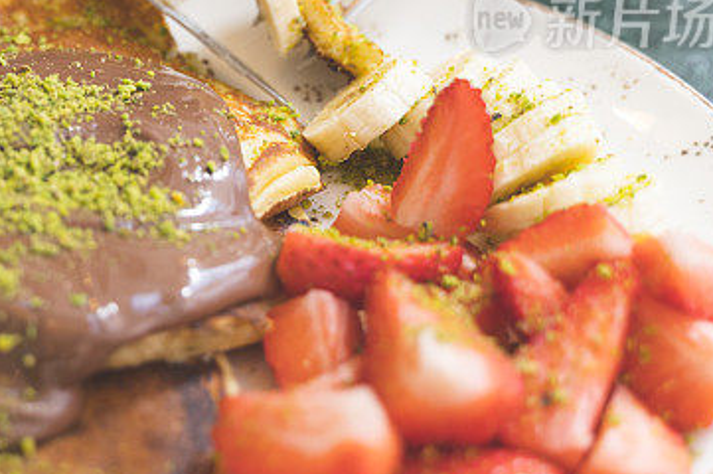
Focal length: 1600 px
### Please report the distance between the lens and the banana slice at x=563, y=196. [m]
Somewhere near 0.342 m.

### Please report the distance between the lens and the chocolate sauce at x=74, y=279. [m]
Somewhere near 0.307 m.

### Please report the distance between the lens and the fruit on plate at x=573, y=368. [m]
Somewhere near 0.297 m.

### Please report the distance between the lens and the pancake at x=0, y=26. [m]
Somewhere near 0.409 m.

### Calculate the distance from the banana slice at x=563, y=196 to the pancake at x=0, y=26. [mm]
roughly 147 mm

